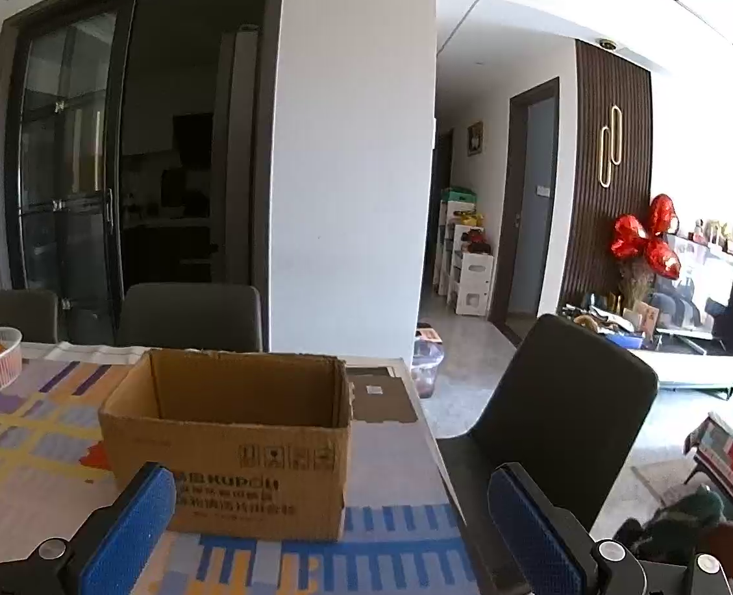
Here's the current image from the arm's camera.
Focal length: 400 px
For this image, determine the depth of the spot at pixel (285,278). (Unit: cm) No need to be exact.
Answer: 152
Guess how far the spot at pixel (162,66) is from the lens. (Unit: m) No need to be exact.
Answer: 1.49
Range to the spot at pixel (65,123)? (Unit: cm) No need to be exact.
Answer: 136
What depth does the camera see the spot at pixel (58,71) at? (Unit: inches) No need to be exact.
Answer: 50
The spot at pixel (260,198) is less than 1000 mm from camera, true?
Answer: no
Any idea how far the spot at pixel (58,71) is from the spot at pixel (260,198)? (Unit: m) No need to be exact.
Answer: 1.32
